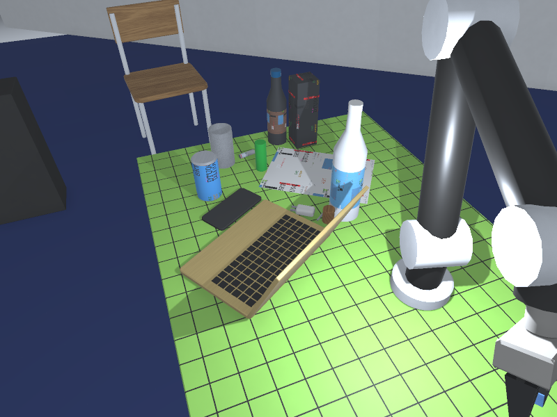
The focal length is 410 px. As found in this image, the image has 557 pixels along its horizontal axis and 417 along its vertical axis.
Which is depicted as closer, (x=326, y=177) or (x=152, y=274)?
(x=326, y=177)

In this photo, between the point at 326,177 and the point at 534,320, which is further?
the point at 326,177

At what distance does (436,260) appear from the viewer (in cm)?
73.5

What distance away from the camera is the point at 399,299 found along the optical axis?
83.0 centimetres

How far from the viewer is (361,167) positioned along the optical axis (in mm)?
915

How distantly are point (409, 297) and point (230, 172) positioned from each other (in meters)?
0.62

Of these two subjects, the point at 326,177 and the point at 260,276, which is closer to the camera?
the point at 260,276

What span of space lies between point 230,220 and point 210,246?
0.322ft

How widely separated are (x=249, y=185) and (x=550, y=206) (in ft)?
2.57

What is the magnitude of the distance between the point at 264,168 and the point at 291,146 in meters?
0.16

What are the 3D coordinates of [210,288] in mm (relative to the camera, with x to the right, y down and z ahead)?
(-141, 166, 850)

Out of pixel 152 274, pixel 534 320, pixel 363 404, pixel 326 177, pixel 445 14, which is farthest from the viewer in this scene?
pixel 152 274

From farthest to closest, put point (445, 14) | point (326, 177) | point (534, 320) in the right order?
point (326, 177) > point (445, 14) > point (534, 320)

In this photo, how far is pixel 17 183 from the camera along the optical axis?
211.0 centimetres

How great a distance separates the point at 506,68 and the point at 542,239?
0.24 m

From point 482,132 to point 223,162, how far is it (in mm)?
775

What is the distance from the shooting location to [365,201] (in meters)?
1.07

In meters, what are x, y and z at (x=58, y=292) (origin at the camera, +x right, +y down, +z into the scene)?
(-1.005, 0.386, 1.862)

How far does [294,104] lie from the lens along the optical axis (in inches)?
47.07

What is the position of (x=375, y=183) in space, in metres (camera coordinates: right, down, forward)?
(0.269, -0.068, 1.129)

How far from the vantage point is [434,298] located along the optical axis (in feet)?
2.60

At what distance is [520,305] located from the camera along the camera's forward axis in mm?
819

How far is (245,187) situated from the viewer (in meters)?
1.12
